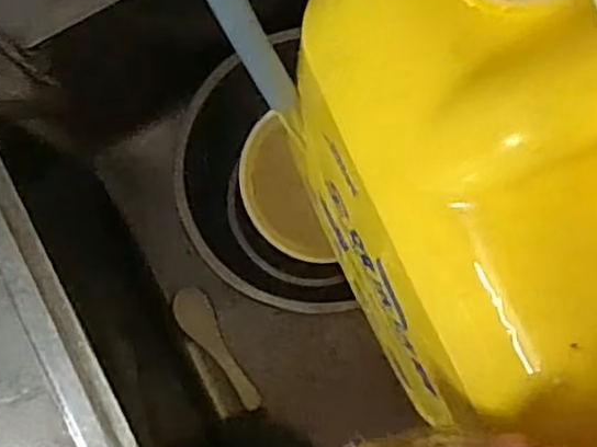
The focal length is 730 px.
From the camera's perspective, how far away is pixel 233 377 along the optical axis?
0.74 metres

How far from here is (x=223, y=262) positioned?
28.01 inches

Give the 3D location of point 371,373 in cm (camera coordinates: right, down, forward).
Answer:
(7.5, 15.9, 77.3)

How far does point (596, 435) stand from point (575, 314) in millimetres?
52

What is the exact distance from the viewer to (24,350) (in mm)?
491

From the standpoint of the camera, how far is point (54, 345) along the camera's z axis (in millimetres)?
489

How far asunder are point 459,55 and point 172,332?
47.9 cm

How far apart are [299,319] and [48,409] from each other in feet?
1.08

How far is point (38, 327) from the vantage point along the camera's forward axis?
490mm

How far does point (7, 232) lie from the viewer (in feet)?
1.63

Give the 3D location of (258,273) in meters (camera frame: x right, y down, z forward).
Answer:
(-0.041, 0.050, 0.721)

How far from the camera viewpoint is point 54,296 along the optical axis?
0.49 m

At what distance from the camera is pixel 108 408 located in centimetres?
48.3

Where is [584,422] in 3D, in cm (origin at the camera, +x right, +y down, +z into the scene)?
(12.0, 8.4, 31.4)

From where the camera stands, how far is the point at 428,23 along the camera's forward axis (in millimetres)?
326
